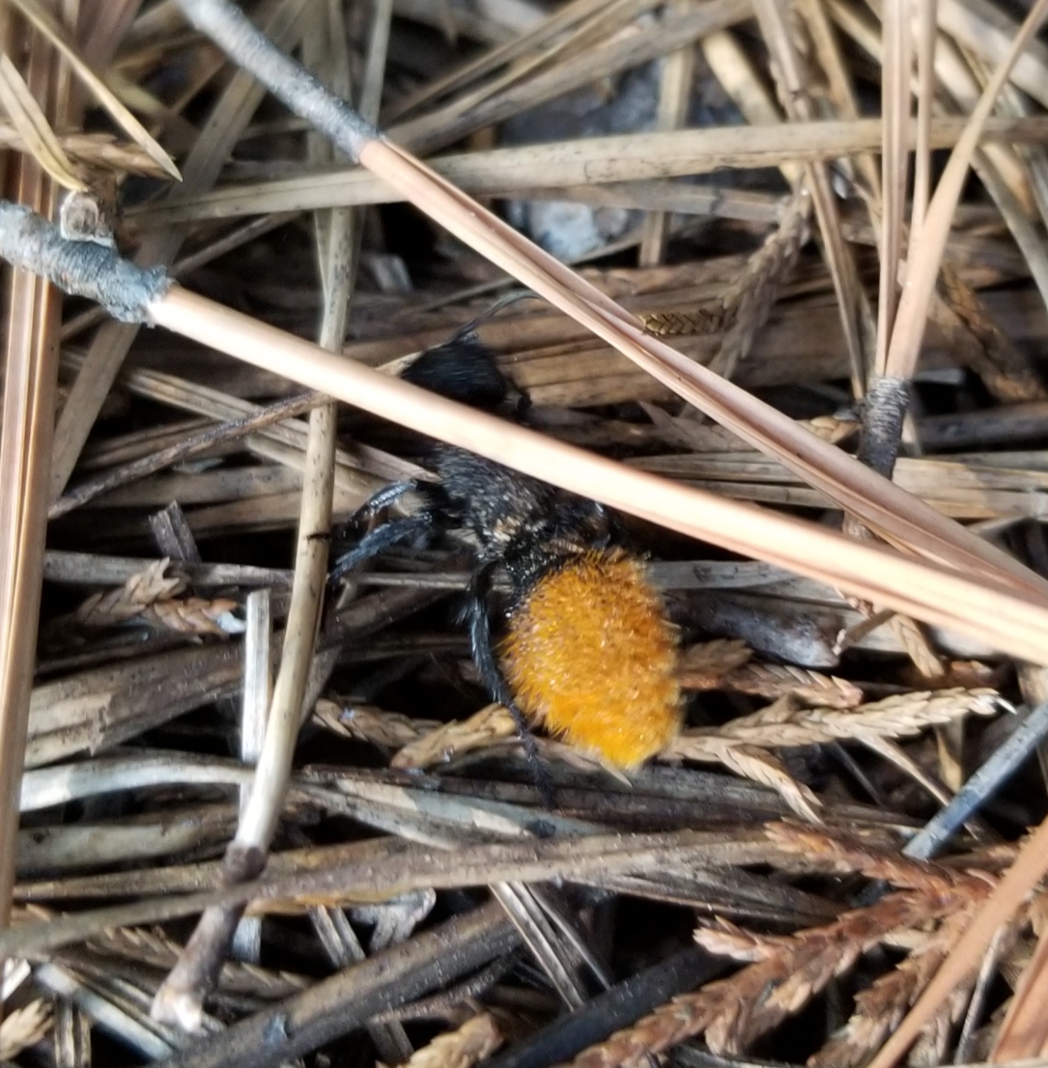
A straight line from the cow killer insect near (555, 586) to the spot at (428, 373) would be 9 mm long.
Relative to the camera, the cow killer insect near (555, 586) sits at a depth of 46 mm.
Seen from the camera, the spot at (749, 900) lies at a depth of 42 mm.
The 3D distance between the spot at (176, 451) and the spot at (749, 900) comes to 25 mm.
